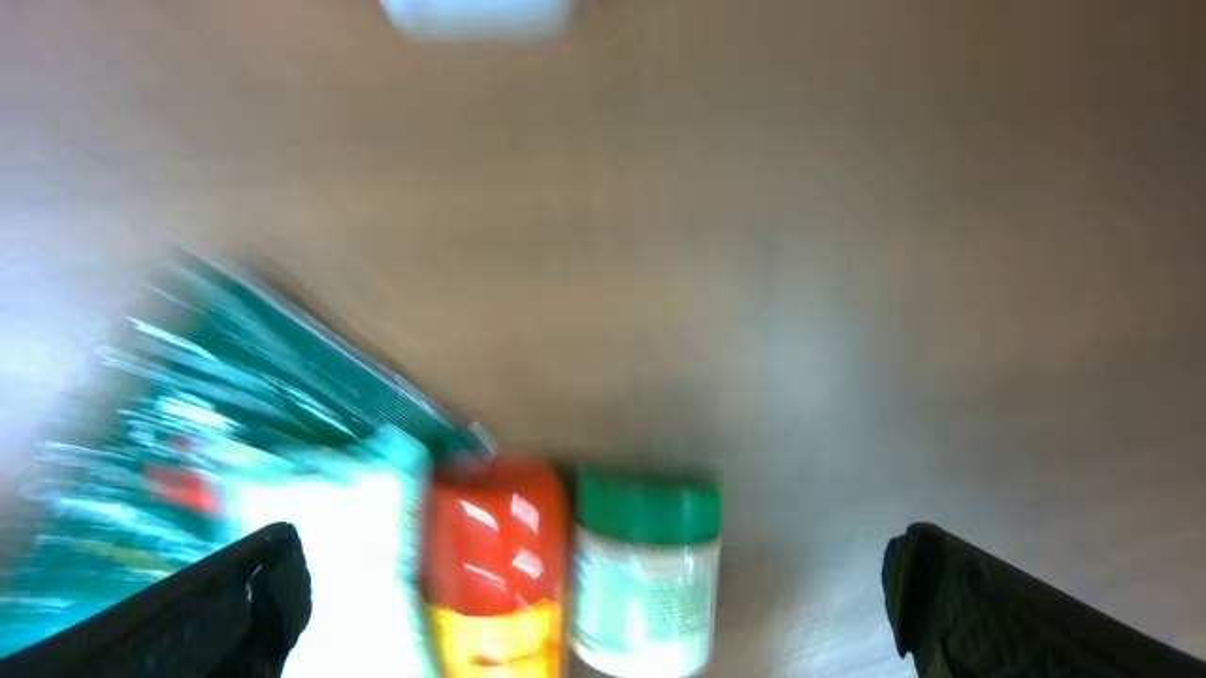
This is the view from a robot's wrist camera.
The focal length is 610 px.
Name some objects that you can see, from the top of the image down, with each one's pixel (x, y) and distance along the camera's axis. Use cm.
1. green plastic bag: [217, 388], 25.4 cm
2. white object: [358, 528], 27.5 cm
3. red and yellow bottle: [496, 562], 23.8 cm
4. white bottle with green cap: [647, 567], 25.1 cm
5. white object: [641, 611], 25.3 cm

